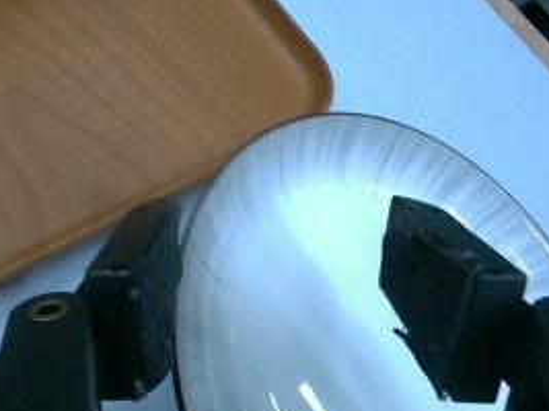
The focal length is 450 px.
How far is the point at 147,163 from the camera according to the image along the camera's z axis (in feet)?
0.56

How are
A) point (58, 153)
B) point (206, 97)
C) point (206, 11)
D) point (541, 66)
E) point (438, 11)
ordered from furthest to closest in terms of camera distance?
point (541, 66) > point (438, 11) > point (206, 11) > point (206, 97) > point (58, 153)

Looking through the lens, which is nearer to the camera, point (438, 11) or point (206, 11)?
point (206, 11)

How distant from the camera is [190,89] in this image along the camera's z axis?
0.639 feet

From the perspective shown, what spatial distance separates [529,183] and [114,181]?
248 mm

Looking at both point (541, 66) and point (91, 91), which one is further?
point (541, 66)

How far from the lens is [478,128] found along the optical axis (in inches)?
11.36

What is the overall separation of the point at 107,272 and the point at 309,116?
0.409ft

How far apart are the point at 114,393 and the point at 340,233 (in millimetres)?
133

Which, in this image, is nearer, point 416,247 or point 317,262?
point 416,247

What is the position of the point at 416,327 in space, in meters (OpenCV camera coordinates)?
(0.027, 0.024, 0.090)

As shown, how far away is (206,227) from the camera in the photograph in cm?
14.2

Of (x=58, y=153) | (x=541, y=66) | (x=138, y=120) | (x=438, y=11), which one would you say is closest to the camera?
(x=58, y=153)

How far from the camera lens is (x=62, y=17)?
0.18m

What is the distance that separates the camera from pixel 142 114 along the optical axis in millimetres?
178

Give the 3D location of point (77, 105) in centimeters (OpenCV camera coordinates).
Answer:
(-7.6, -3.8, 16.6)

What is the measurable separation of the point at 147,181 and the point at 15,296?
6.0 cm

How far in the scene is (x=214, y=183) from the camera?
0.466ft

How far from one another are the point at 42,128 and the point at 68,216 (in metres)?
0.04

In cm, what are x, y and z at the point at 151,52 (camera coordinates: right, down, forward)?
(-5.5, -6.8, 19.4)

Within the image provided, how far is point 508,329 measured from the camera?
75 millimetres

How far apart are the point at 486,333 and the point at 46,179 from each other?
0.14m

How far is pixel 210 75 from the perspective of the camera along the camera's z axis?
0.671ft
